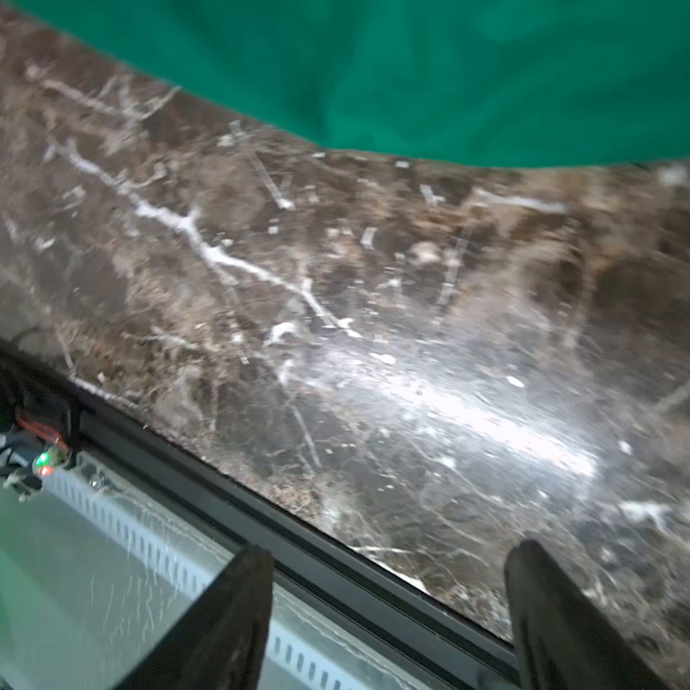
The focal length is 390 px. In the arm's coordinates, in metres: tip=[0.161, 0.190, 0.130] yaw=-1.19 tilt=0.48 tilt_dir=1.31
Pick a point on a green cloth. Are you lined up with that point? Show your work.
Green cloth: pixel (480, 82)
Where the gripper would land: (480, 403)
Gap right in the picture ≈ -0.005 m
Gap up in the picture ≈ 0.144 m
Picture right, in the arm's axes = (cos(yaw), sin(yaw)) = (cos(-1.19), sin(-1.19)) = (0.372, -0.928)
Picture up, in the arm's axes = (-sin(yaw), cos(yaw)) = (0.928, 0.372)
Move = gap right · picture right + gap up · picture up = -0.005 · (0.372, -0.928) + 0.144 · (0.928, 0.372) = (0.132, 0.058) m
Target = tip + move = (0.161, 0.190) + (0.132, 0.058) = (0.293, 0.248) m
Distance to move = √(0.132² + 0.058²) = 0.144 m
Lined up (within 0.02 m)? 0.144 ≥ 0.02, so no
